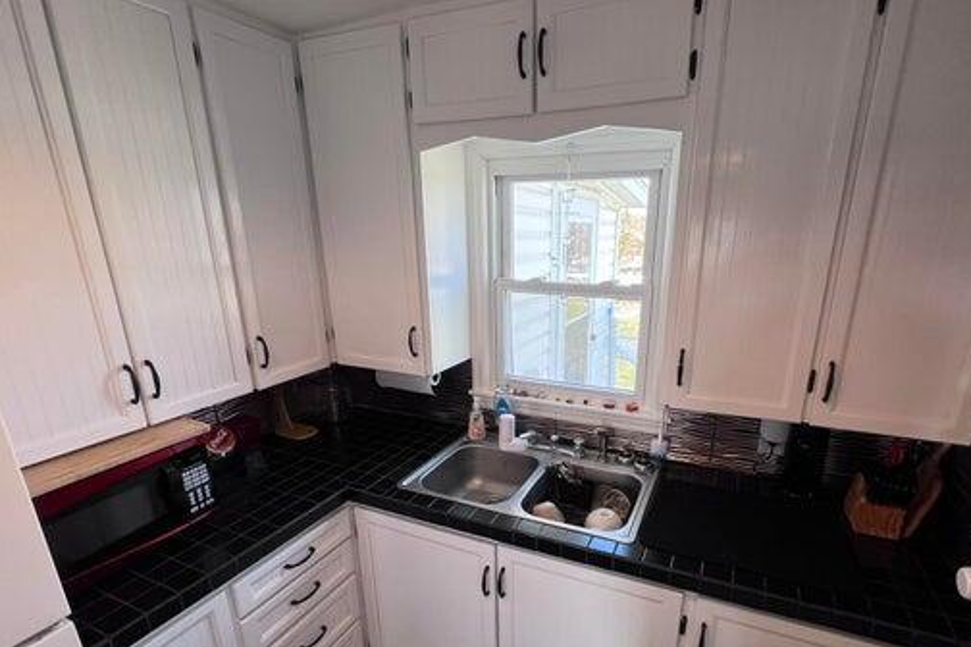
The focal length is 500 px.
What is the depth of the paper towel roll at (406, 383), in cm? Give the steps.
Edges: (374, 379), (438, 385)
True size ≈ 28.6 cm
Size in pixels = √((438 - 374)² + (385 - 379)²) = 64 px
Depth = focal length · true size / size in pixels = 500 · 28.6 / 64 = 223.4 cm
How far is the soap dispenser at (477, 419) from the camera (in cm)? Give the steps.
Edges: (476, 396), (476, 441)
True size ≈ 18.2 cm
Size in pixels = 441 - 396 = 45 px
Depth = focal length · true size / size in pixels = 500 · 18.2 / 45 = 202.2 cm
